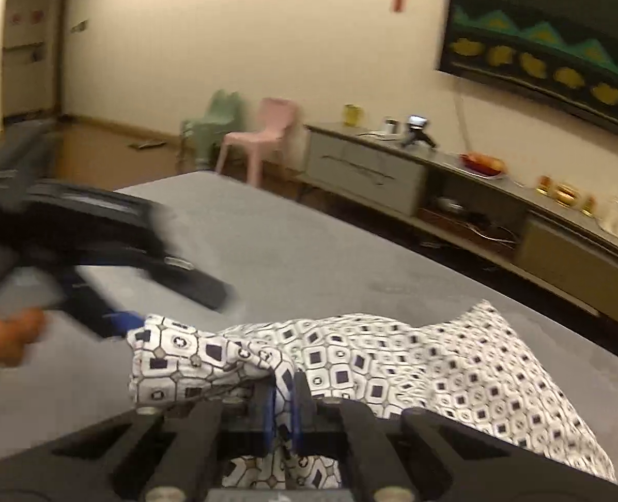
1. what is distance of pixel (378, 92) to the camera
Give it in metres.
1.86
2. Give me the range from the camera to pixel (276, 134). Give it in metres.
2.21
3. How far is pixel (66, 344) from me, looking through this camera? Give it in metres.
0.30
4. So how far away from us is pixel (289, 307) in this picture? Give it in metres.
0.41
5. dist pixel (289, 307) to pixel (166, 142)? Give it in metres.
2.85
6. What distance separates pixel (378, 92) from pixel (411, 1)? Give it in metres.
0.53
